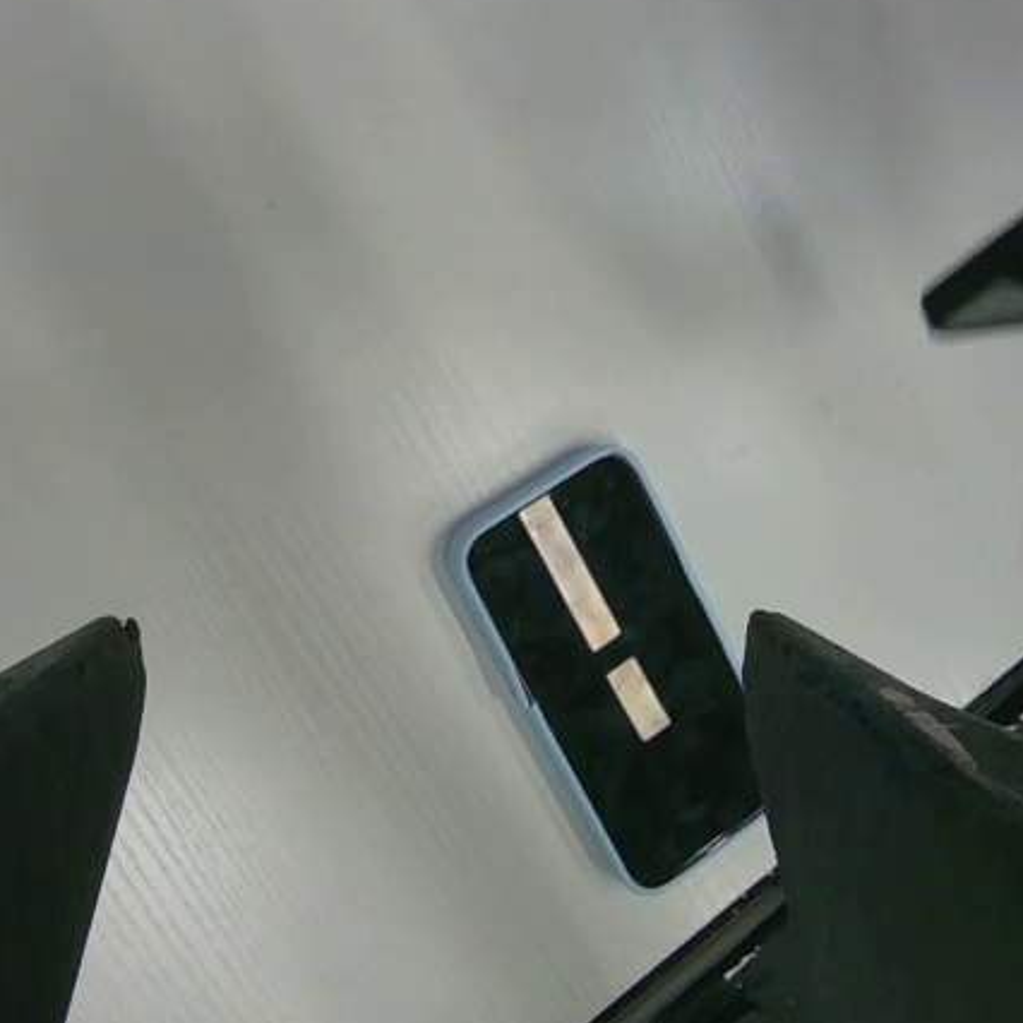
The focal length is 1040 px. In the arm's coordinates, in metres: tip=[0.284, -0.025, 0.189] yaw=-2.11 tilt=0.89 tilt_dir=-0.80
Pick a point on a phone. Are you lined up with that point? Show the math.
Phone: pixel (587, 611)
Spot straight below the gripper: (265, 549)
Offset right in the picture: about 0.106 m
Offset up in the picture: about -0.023 m
Picture right, in the arm's axes = (cos(yaw), sin(yaw)) = (cos(-2.11), sin(-2.11)) = (-0.513, -0.858)
Picture up, in the arm's axes = (-sin(yaw), cos(yaw)) = (0.858, -0.513)
Move = offset right * picture right + offset up * picture up = 0.106 * (-0.513, -0.858) + (-0.023) * (0.858, -0.513) = (-0.074, -0.079) m
New position = tip + move = (0.284, -0.025) + (-0.074, -0.079) = (0.210, -0.104) m
Length of the move = sqrt((-0.074)^2 + (-0.079)^2) = 0.108 m
Lined up (within 0.02 m)? 0.108 >= 0.02, so no
